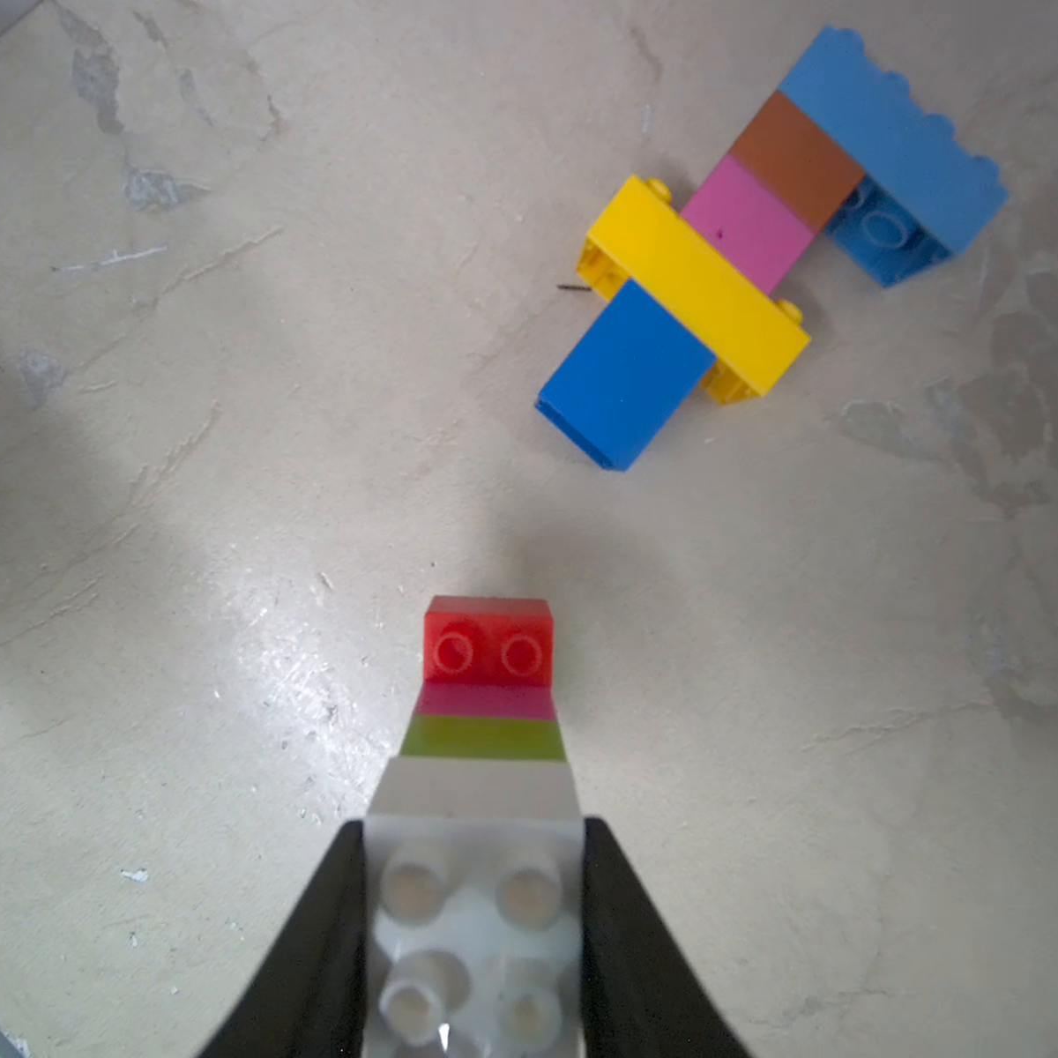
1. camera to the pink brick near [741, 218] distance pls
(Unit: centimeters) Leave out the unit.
15.8
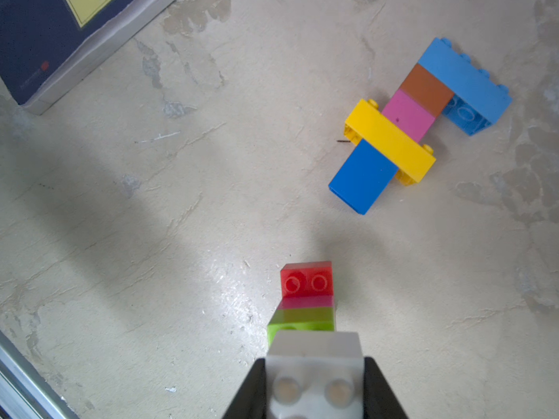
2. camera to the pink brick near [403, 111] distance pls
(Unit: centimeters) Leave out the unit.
17.9
